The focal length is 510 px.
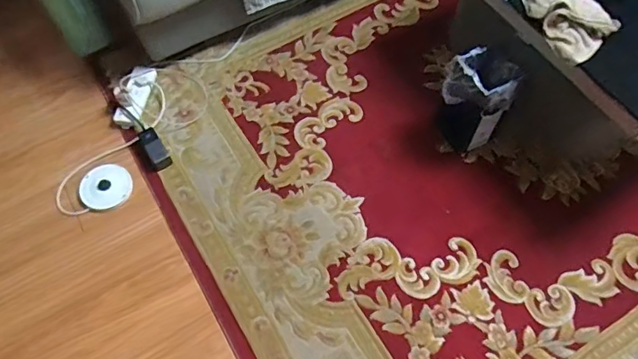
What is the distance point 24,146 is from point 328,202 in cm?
94.1

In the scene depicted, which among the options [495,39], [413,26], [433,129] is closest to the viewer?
[495,39]

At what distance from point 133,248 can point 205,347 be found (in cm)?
35.1

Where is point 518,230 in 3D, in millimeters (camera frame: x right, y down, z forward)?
(555, 143, 1411)

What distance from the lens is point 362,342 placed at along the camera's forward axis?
1.28 m

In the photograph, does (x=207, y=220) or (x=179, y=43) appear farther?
(x=179, y=43)

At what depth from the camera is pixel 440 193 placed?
1.44m

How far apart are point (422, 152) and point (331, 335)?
0.59 metres

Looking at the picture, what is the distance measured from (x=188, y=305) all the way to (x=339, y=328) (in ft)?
1.32

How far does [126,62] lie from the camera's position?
5.372ft

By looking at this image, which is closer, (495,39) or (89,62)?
(495,39)

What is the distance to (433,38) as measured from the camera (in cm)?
174.4

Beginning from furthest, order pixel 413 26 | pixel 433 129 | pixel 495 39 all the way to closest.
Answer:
pixel 413 26, pixel 433 129, pixel 495 39

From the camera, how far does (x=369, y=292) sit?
1.34 metres

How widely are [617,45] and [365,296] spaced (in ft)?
3.58

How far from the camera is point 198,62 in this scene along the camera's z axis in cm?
167.1

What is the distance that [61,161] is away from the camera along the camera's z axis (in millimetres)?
1528

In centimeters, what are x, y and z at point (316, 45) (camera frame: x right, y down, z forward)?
(-0.8, -45.3, 171.2)

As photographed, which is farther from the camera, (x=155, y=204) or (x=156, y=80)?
(x=156, y=80)

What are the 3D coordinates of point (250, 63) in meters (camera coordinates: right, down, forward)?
(-0.226, -0.386, 1.682)

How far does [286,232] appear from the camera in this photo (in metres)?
1.42

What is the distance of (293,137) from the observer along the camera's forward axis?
61.45 inches

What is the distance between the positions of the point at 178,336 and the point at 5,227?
24.08 inches
